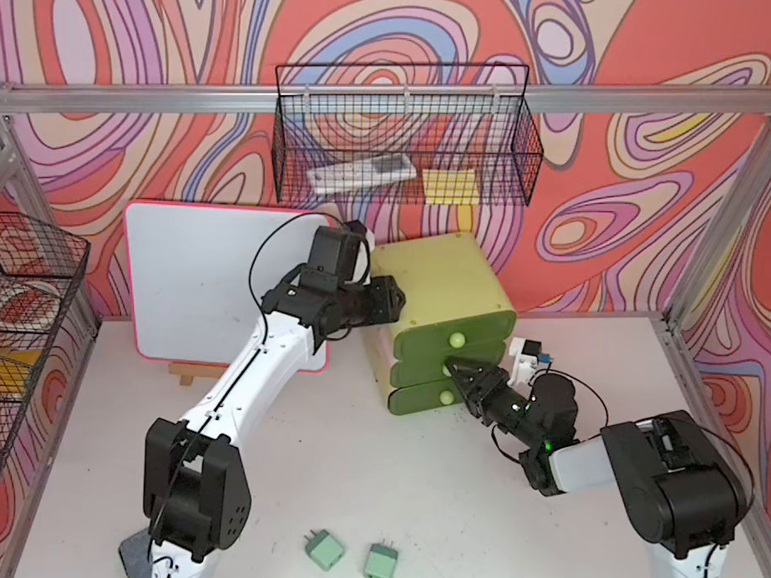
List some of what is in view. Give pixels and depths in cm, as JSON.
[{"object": "yellow sponge in back basket", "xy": [463, 185], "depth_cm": 92.7}, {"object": "grey remote in back basket", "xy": [362, 173], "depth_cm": 90.5}]
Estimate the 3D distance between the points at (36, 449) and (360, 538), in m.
0.593
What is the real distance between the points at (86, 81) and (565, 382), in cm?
81.8
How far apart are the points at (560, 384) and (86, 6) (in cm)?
82.6
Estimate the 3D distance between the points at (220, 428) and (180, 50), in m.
0.607
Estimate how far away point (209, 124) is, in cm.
96.1
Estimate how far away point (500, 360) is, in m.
1.024
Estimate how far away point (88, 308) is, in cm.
121.4
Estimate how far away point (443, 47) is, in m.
0.882
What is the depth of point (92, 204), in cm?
106.0
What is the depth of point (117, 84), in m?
0.911
